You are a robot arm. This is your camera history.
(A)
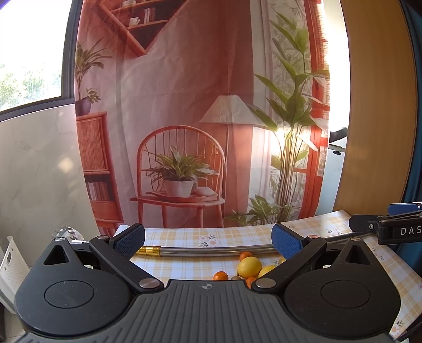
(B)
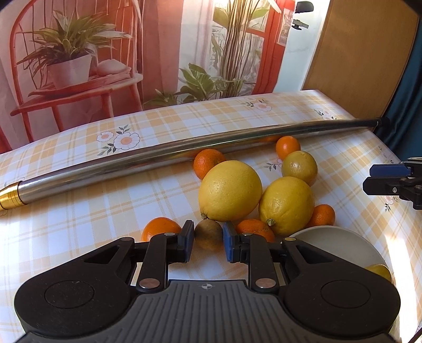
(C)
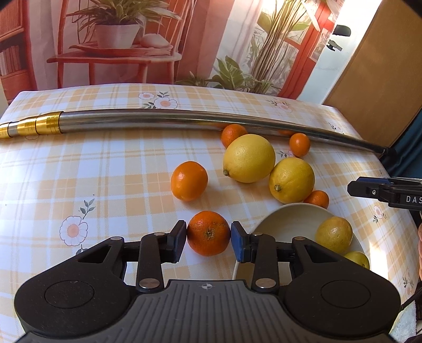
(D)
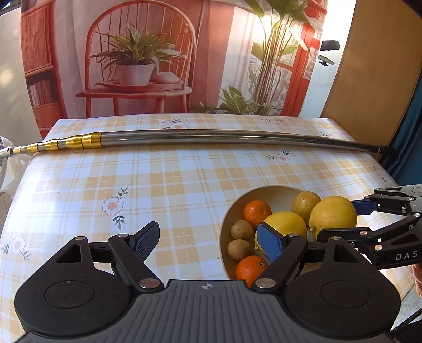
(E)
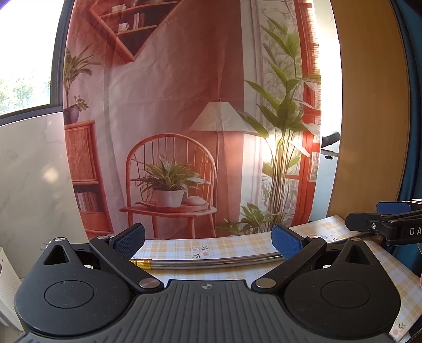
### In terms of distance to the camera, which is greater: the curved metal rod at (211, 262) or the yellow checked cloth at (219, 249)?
The yellow checked cloth

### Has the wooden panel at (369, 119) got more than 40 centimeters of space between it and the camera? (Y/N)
Y

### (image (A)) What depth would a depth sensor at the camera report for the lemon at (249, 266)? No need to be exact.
43 centimeters

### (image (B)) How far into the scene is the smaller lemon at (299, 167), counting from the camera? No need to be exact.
21 centimeters

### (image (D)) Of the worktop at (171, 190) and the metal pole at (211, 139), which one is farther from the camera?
The metal pole

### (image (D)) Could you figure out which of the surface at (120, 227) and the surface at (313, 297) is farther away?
The surface at (120, 227)

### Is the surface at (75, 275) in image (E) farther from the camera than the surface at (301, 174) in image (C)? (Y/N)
N

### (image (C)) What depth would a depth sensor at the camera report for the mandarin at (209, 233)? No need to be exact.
14 centimeters

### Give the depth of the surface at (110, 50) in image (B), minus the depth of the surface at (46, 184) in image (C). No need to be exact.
25 centimeters

